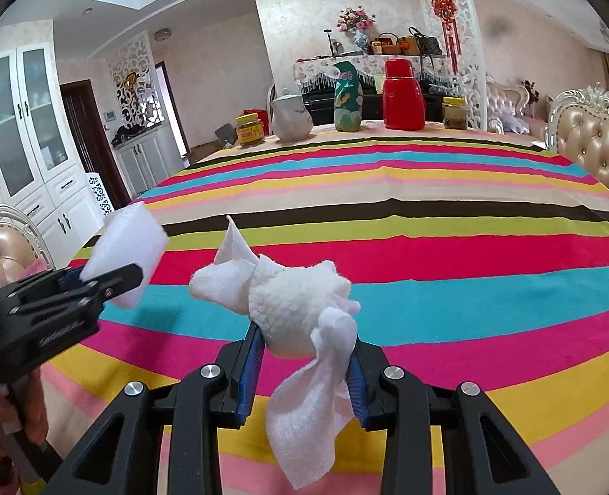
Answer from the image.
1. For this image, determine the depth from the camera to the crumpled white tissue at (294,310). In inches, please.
4.2 inches
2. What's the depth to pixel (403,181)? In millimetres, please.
375 millimetres
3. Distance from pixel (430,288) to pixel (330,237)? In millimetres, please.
124 millimetres
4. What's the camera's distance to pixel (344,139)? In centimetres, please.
65.5 centimetres
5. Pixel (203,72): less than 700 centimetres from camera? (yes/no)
Yes
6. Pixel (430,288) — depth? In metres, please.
0.198 metres
